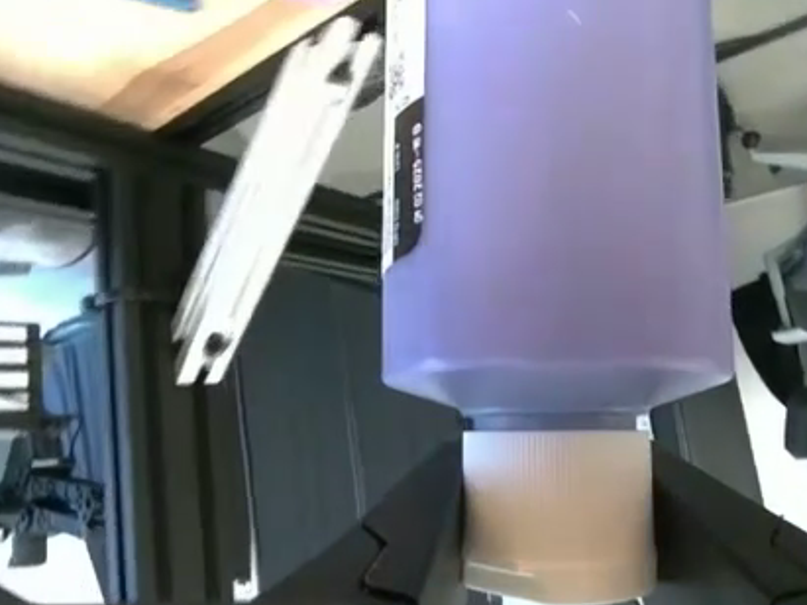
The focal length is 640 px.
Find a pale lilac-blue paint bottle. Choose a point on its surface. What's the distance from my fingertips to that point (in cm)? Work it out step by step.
Where the fingertips would meet: at (551, 465), depth ~ 11.0 cm
Pale lilac-blue paint bottle: at (558, 191), depth ~ 7.3 cm
Ahead = object depth - fingertip depth = 7.3 - 11.0 = -3.7 cm
Right of the fingertips ~ -0.3 cm
Down from the fingertips ~ -3.8 cm
Distance = sqrt(ahead**2 + right**2 + down**2) = sqrt((-3.7)**2 + (-0.3)**2 + (-3.8)**2) = 5.3 cm
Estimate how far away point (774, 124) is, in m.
2.190
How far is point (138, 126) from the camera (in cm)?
25.7
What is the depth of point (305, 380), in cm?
296.9
